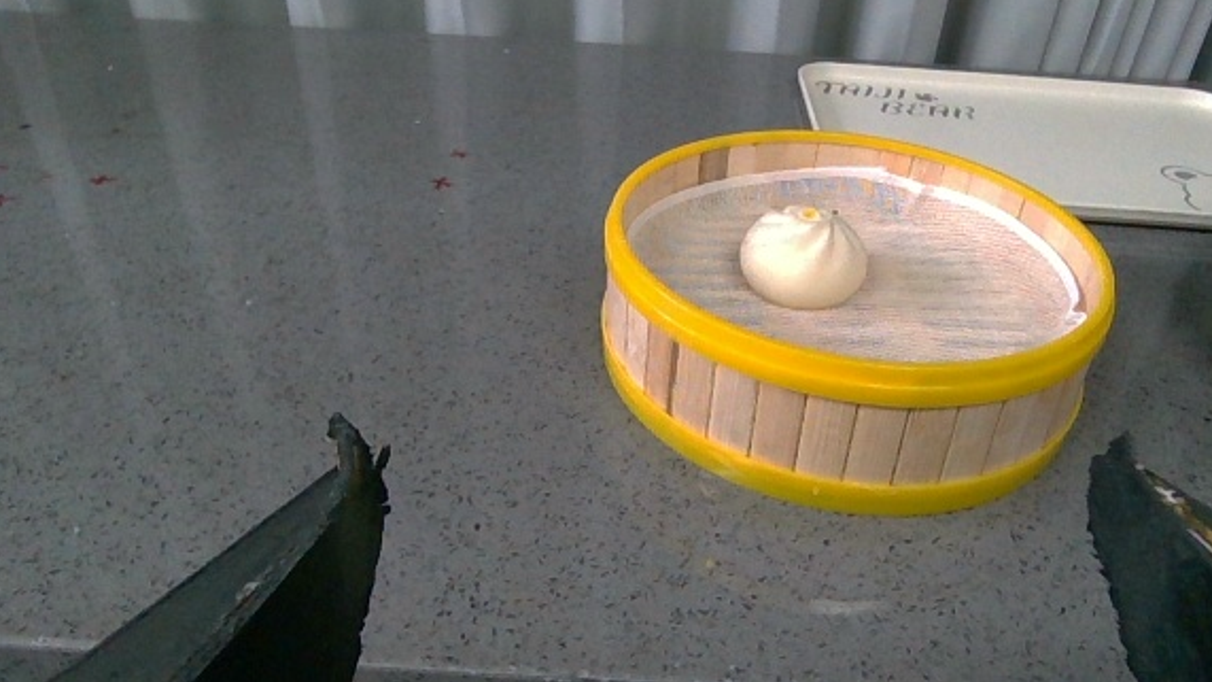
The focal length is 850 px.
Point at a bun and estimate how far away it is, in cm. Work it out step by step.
Location: (805, 258)
Opposite edges: (739, 258), (867, 258)
Size in pixels = 867 - 739 = 128 px
Real size ≈ 5.7 cm
Distance = focal length × real size / size in pixels = 850 × 5.7 / 128 = 37.9 cm
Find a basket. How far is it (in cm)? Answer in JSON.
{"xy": [858, 419], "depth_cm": 29.4}
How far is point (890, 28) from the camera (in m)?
0.802
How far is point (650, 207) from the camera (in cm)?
41.8
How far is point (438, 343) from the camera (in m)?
0.394
